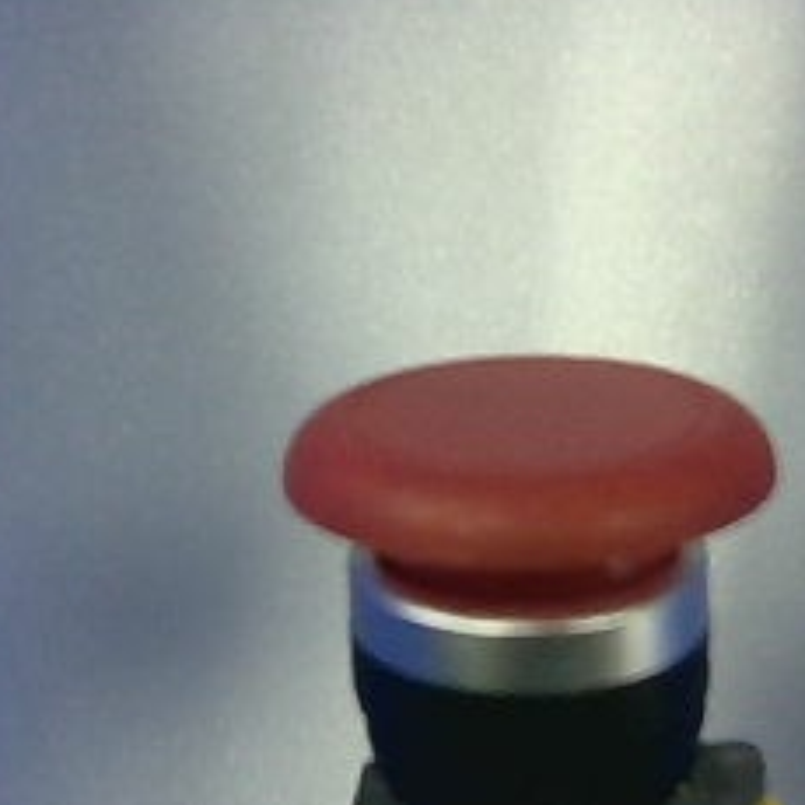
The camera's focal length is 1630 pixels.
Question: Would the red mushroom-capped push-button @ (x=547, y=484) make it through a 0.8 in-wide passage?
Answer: No.

